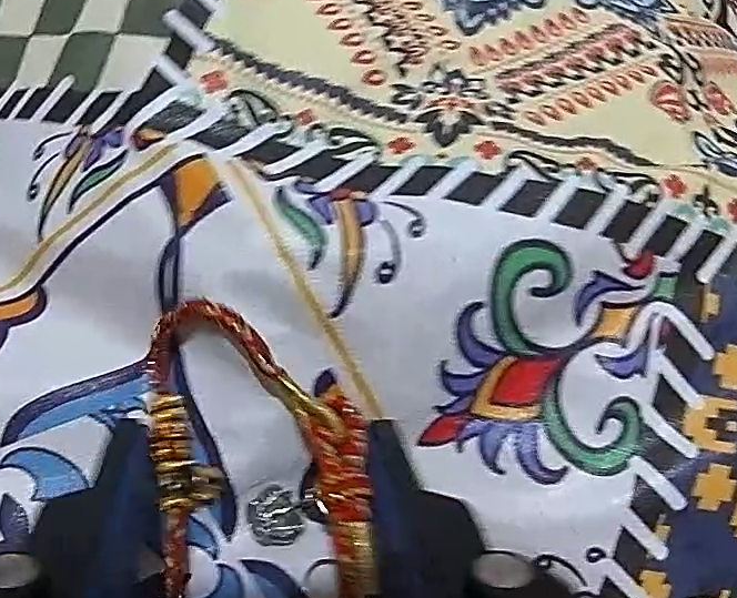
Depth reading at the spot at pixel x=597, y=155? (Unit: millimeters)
132
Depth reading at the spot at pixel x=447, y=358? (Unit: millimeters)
122
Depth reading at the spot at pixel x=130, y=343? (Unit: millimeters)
124
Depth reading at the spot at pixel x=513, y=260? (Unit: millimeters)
122
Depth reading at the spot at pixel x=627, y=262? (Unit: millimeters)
125
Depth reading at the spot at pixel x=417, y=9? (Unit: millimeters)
157
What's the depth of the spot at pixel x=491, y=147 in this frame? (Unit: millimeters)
132
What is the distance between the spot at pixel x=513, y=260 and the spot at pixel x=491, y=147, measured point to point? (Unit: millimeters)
25
